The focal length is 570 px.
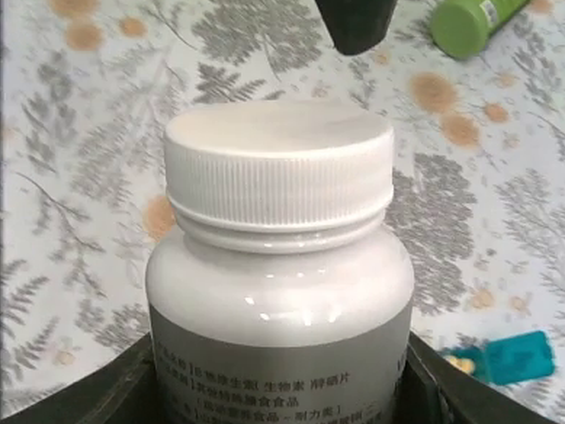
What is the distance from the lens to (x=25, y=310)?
36.1 centimetres

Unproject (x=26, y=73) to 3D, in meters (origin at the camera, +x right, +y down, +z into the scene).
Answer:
(-0.194, -0.105, 0.442)

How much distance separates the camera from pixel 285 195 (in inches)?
3.39

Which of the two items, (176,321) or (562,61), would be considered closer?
(176,321)

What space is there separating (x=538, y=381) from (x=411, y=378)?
1.042 ft

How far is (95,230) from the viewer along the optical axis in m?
0.391

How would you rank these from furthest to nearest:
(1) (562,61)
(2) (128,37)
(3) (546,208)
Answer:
(1) (562,61)
(2) (128,37)
(3) (546,208)

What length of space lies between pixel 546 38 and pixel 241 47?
0.275 m

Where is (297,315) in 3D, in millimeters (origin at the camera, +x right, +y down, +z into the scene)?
(2, 16, 89)

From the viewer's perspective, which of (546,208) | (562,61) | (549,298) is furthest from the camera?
(562,61)

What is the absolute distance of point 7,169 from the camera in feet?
1.325

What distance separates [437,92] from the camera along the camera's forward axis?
479 mm

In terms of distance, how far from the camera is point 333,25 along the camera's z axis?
15.8 centimetres

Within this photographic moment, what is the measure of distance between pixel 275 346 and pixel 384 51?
0.441 m

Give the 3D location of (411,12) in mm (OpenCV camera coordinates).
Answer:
(114, -175, 516)

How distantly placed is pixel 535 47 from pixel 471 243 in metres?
0.213

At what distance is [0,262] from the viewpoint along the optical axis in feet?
1.235

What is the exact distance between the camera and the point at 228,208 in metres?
0.088

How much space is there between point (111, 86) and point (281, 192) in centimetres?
39.4

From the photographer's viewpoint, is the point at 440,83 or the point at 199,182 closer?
the point at 199,182

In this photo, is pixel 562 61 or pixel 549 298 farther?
pixel 562 61

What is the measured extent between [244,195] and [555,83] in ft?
1.607

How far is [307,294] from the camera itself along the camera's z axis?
9.0cm
